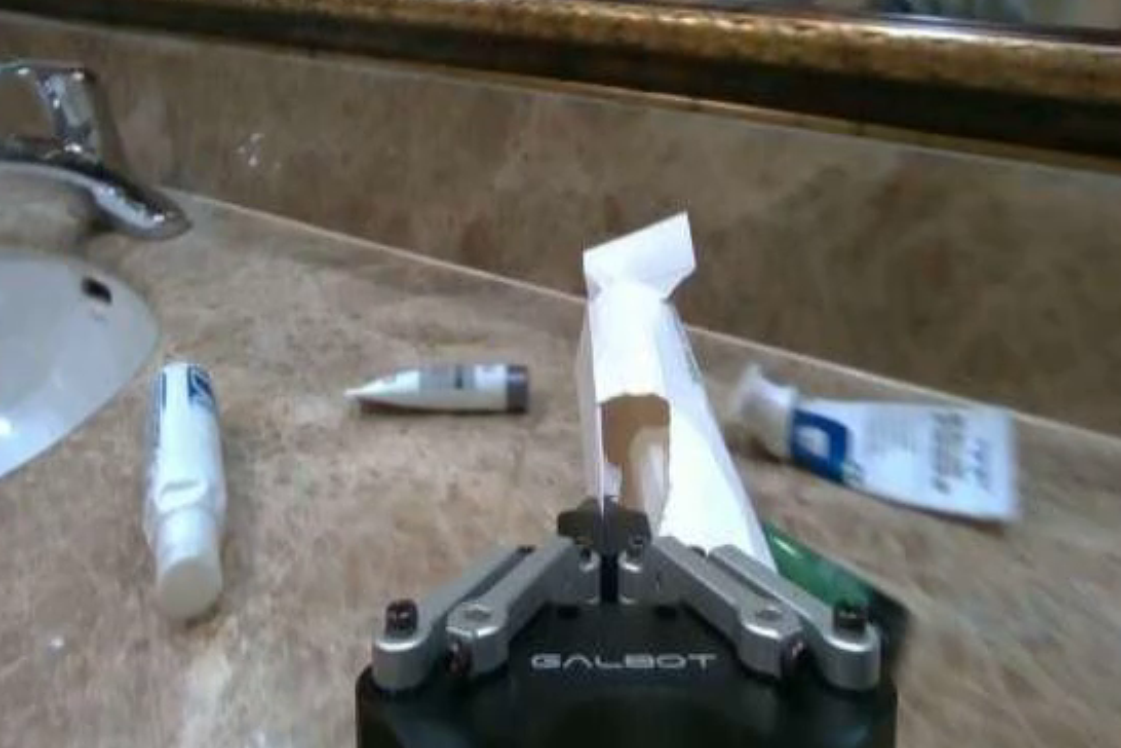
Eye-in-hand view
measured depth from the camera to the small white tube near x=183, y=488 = 12.8in
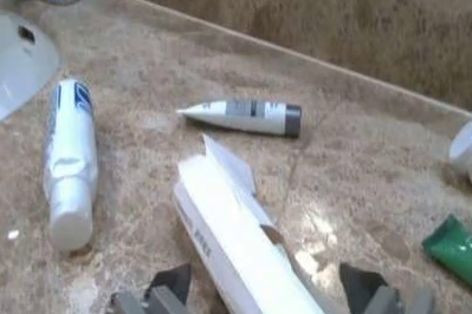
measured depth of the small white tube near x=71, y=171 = 10.6in
